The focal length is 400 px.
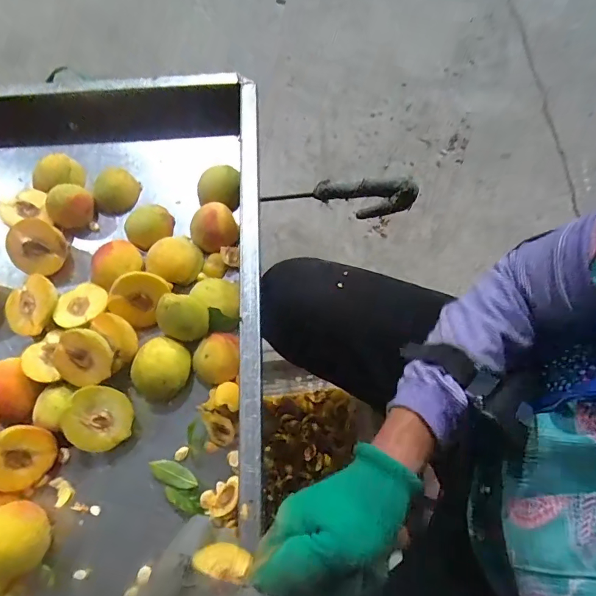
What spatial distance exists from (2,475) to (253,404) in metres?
0.246

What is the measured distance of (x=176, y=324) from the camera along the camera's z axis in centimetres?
42.3

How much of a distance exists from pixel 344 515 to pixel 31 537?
30.9cm

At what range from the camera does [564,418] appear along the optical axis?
0.889 ft

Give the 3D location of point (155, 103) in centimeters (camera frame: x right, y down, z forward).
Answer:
(-19.8, -27.1, 56.2)

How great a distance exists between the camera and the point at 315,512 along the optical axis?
0.831 ft

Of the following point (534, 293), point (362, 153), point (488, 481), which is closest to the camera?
point (534, 293)

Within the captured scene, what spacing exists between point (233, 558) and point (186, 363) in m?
0.206

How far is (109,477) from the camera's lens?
409 mm

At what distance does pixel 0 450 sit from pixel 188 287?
9.53 inches

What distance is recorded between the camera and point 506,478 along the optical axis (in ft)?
1.021

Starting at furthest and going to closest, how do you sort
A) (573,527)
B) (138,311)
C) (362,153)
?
(362,153) > (138,311) > (573,527)

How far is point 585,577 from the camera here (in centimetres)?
23.3

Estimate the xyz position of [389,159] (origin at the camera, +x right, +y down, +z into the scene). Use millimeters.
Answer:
(245, -369, 1077)

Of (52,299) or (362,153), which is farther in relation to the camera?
(362,153)

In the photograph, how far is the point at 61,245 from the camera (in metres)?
0.479

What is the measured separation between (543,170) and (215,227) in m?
0.977

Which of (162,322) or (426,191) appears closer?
(162,322)

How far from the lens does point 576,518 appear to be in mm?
245

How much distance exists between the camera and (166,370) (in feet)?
1.364

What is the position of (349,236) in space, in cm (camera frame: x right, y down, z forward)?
(12.9, -15.5, 100.8)

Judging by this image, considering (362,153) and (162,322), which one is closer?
(162,322)

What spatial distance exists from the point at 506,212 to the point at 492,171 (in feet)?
0.408
